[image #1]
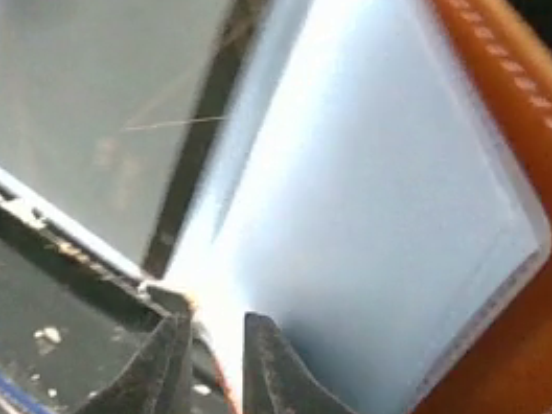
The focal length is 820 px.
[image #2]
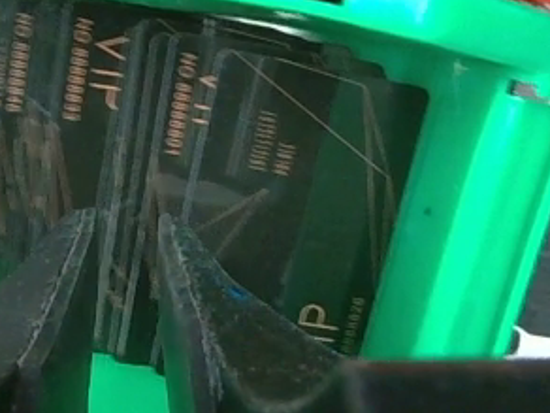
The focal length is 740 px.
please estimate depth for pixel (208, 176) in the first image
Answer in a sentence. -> In camera coordinates, pixel (208, 176) in the first image has a depth of 0.151 m.
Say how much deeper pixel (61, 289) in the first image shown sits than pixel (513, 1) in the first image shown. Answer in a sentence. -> Relative to the camera, pixel (61, 289) in the first image shown is deeper than pixel (513, 1) in the first image shown by 0.103 m.
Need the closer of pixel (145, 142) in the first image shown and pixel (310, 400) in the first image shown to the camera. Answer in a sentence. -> Of pixel (145, 142) in the first image shown and pixel (310, 400) in the first image shown, the camera is closer to pixel (310, 400) in the first image shown.
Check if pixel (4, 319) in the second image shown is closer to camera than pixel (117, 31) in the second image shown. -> Yes.
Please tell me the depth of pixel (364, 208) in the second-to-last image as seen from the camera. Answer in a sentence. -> By my estimate, pixel (364, 208) in the second-to-last image is 0.134 m from the camera.
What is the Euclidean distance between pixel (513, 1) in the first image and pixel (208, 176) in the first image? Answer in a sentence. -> The real-world distance between pixel (513, 1) in the first image and pixel (208, 176) in the first image is approximately 0.061 m.
